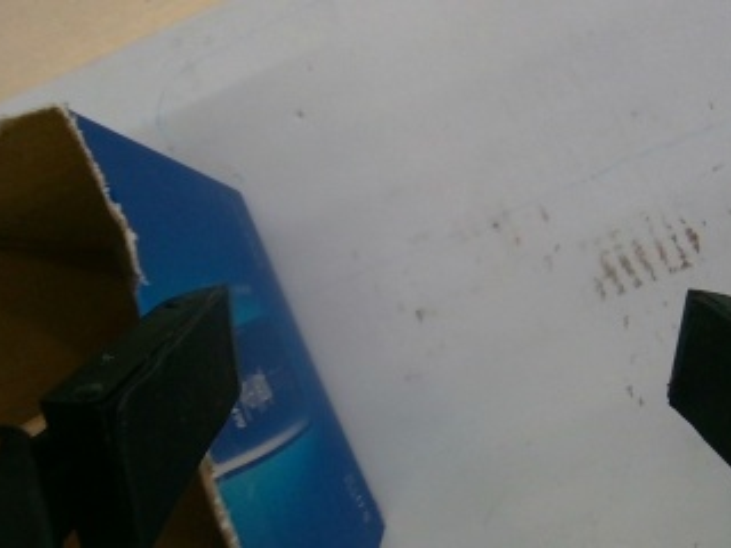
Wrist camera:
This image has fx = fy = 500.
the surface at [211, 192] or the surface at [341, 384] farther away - The surface at [341, 384]
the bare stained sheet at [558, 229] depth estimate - 31.2 centimeters
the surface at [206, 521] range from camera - 30.7 centimeters
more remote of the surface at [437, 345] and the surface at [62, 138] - The surface at [437, 345]
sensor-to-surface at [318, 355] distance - 33.6 centimeters
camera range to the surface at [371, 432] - 33.1 centimeters
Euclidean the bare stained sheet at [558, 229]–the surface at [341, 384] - 17.5 centimeters
